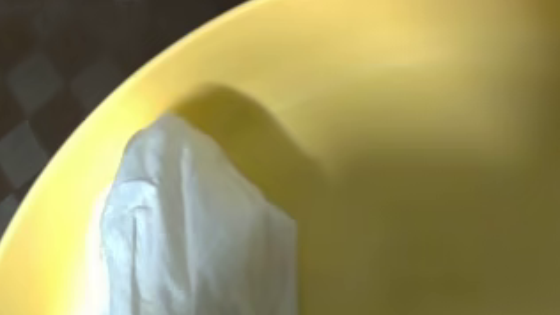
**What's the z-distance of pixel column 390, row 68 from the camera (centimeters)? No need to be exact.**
About 11 cm.

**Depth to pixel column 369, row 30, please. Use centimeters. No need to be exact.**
About 11 cm.

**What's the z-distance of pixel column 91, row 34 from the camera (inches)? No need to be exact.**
About 5 in.

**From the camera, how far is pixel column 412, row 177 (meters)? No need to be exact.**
About 0.12 m.

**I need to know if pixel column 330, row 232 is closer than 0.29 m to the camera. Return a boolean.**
True

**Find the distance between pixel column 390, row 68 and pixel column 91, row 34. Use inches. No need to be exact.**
About 3 in.

